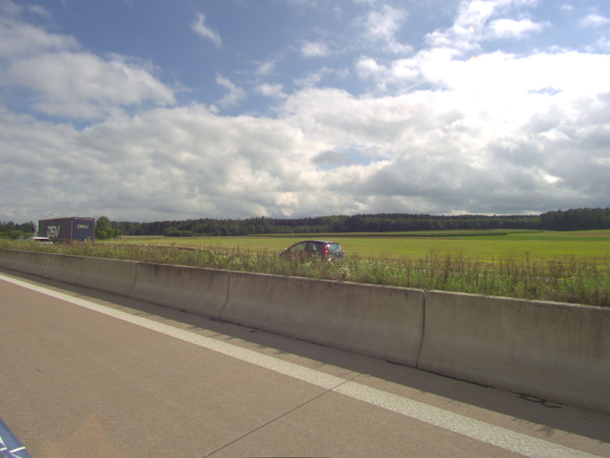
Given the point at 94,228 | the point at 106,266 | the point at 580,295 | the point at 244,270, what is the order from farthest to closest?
the point at 94,228 → the point at 106,266 → the point at 244,270 → the point at 580,295

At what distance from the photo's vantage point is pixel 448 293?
418 centimetres

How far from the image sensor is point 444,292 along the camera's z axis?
13.8 ft

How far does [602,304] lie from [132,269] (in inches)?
339

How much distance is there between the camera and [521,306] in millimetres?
3684

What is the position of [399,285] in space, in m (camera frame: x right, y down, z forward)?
(1.17, 0.68, 4.80)

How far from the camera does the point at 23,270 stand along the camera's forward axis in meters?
14.7

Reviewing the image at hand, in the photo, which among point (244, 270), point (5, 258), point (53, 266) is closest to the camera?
point (244, 270)

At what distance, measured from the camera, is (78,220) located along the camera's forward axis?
42185 millimetres

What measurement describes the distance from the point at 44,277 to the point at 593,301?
48.8 ft

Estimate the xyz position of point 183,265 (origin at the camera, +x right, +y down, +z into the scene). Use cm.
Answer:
(-267, 77, 826)

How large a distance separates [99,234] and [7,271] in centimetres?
3024

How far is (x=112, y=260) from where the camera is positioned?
33.0 ft

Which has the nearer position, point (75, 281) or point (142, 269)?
point (142, 269)

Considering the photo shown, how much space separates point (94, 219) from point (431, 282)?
46.7 meters

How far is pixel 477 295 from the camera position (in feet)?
13.0

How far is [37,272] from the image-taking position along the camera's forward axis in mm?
13540

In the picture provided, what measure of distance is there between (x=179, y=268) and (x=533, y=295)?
6051mm

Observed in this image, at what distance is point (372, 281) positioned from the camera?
5.03 meters

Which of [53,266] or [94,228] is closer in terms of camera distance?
[53,266]

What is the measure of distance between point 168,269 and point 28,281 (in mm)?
7622

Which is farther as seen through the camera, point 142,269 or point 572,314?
point 142,269

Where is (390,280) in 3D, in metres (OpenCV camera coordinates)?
(1.09, 0.64, 4.91)
